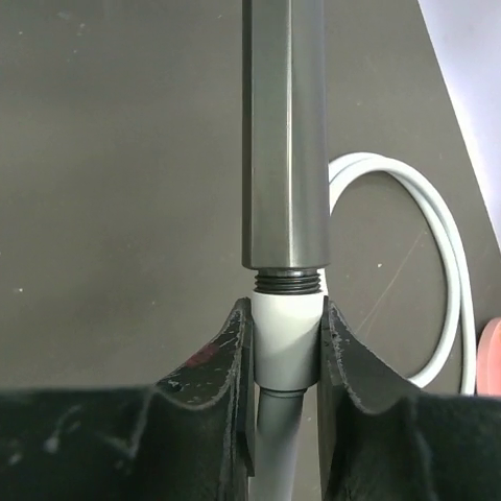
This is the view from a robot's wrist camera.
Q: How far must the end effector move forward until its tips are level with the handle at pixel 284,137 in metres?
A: approximately 0.021 m
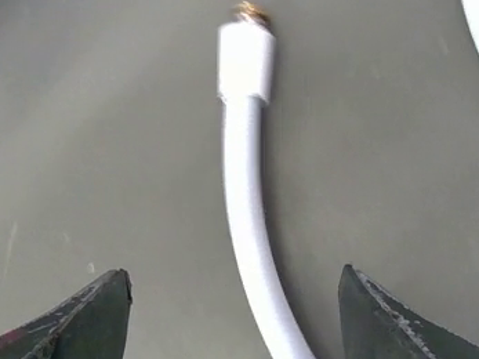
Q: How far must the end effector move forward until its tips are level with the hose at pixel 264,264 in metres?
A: approximately 0.041 m
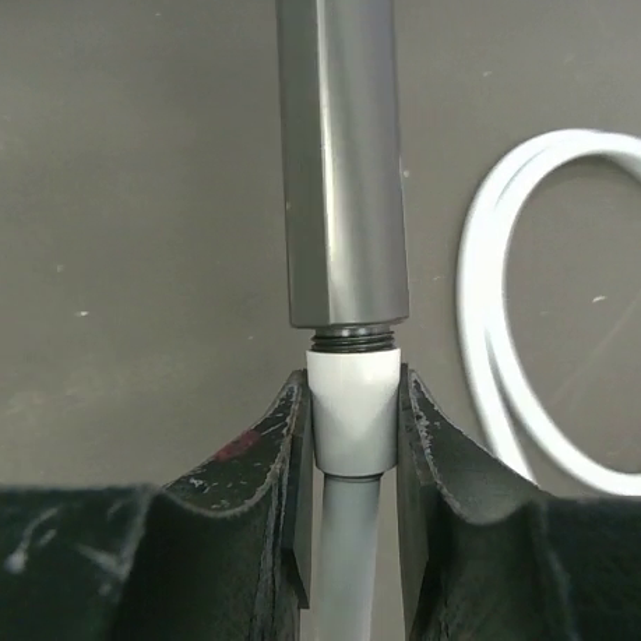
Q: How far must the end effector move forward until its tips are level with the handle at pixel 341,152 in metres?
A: approximately 0.025 m
